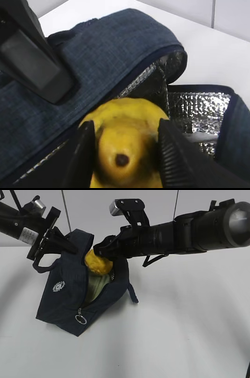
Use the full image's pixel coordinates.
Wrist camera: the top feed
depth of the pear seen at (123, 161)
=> 4.1 in
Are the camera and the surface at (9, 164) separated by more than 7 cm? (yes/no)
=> yes
